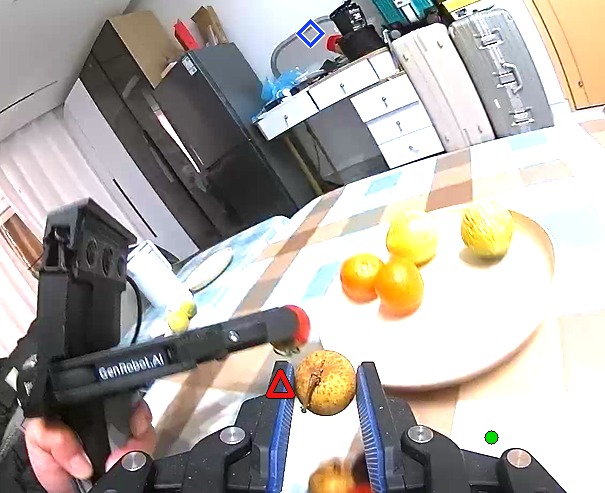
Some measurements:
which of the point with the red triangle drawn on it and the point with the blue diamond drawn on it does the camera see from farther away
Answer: the point with the blue diamond drawn on it
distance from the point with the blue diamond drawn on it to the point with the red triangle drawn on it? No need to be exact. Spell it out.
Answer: two hundred seventy-two centimetres
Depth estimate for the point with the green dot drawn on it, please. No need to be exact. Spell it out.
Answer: fourteen centimetres
